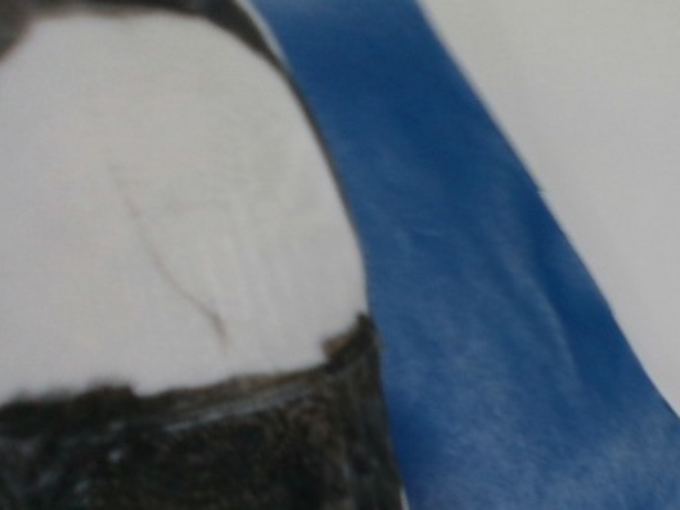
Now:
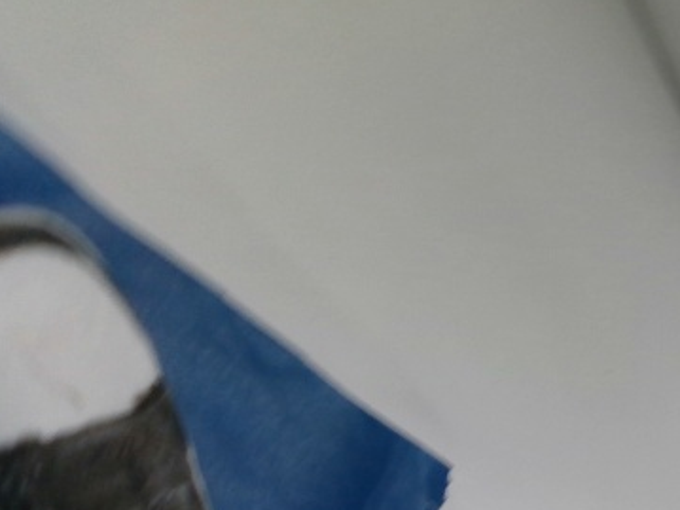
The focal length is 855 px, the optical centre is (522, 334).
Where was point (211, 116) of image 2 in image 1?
out of view
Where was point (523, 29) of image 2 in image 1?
out of view
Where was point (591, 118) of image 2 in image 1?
out of view
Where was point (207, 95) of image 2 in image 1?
out of view
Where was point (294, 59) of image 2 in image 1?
out of view
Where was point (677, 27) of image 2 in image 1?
out of view
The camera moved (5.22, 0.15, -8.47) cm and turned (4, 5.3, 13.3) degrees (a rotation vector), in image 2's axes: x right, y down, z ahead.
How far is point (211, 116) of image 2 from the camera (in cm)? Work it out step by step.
Match in image 1: out of view, so can't triangulate
Depth: about 21.5 cm
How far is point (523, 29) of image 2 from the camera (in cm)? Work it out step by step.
Match in image 1: out of view, so can't triangulate
Depth: about 26.1 cm
